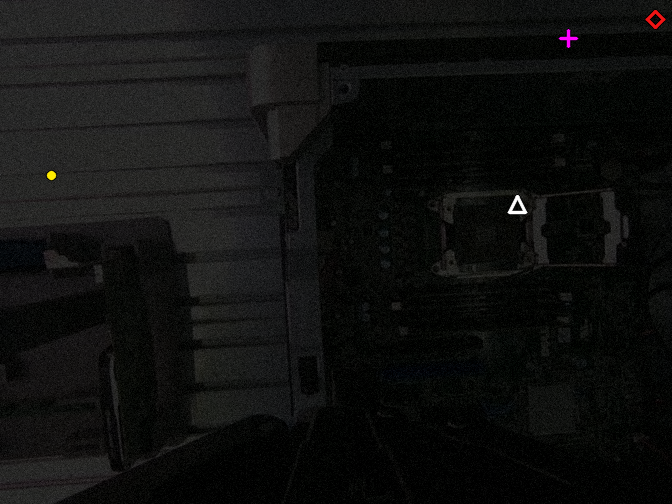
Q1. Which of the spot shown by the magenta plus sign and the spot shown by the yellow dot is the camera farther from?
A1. The spot shown by the yellow dot.

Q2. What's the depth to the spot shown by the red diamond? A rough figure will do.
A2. 37cm.

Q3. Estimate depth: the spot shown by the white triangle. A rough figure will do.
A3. 36cm.

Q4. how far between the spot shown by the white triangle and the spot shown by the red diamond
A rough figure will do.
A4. 21cm.

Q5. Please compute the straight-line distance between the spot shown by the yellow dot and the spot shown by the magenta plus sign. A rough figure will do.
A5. 41cm.

